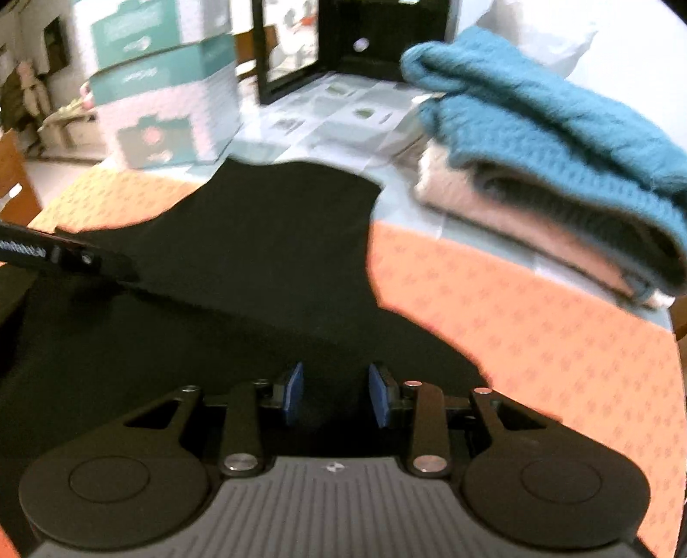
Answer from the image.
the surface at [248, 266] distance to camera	23 cm.
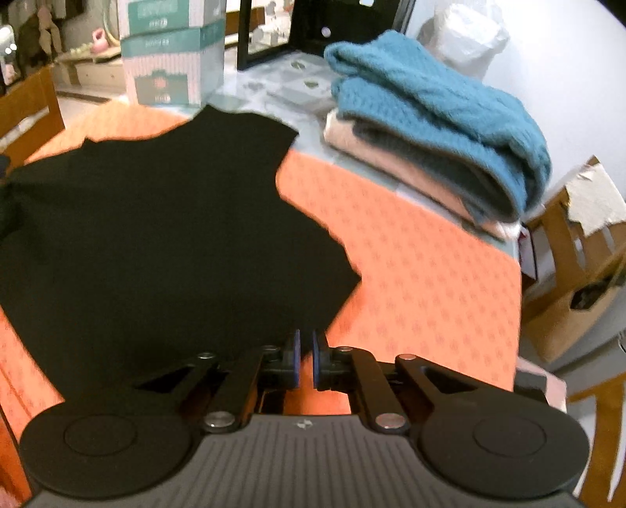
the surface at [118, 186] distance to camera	29 cm.
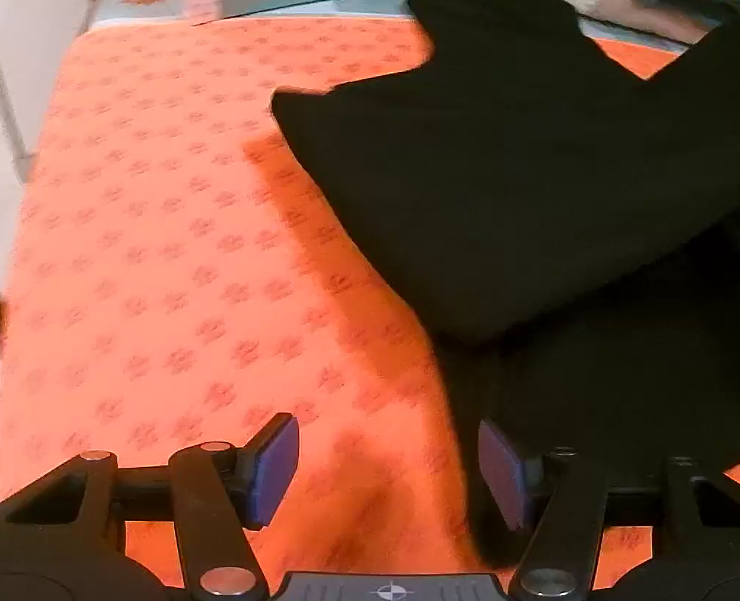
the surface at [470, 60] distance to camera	37 cm.
